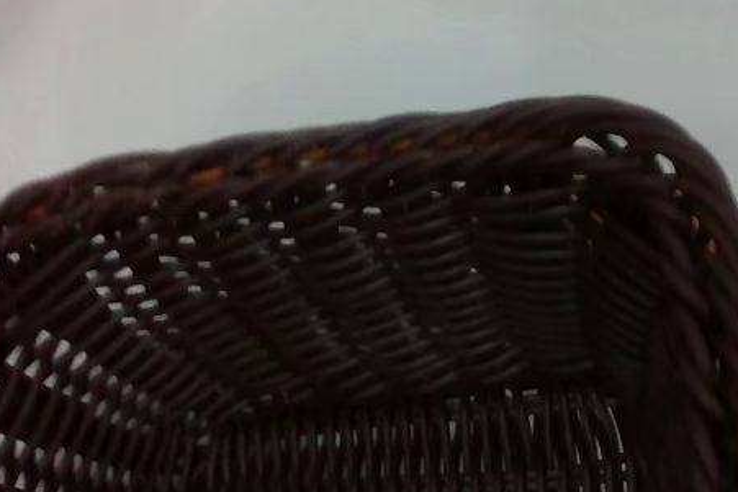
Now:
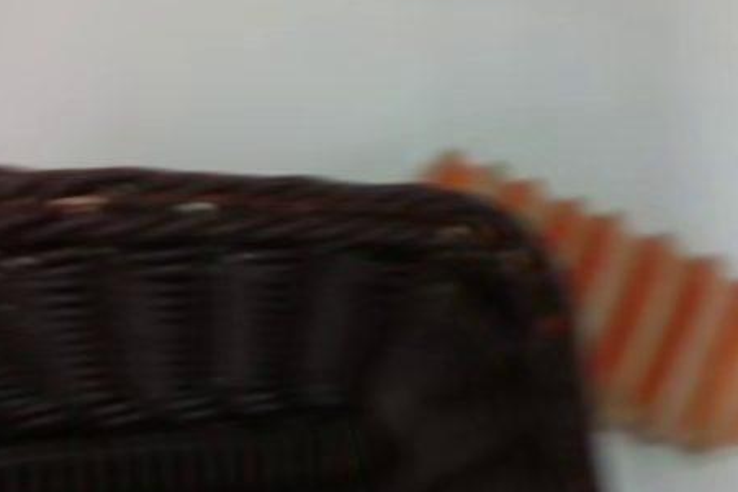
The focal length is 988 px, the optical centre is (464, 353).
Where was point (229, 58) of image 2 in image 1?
[428, 77]
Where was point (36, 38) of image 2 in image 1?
[257, 64]
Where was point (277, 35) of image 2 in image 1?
[472, 54]
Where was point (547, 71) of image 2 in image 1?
[734, 77]
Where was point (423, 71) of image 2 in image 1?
[610, 82]
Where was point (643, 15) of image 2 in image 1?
out of view
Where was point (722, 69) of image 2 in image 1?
out of view
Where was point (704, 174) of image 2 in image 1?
out of view
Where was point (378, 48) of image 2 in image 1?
[568, 62]
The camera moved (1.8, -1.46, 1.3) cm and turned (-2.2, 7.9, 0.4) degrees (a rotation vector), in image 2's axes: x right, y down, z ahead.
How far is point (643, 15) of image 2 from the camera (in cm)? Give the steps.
Same point in image 1: out of view, so can't triangulate
Depth ≈ 38.7 cm
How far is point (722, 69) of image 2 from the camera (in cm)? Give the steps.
Same point in image 1: out of view, so can't triangulate
Depth ≈ 38.7 cm
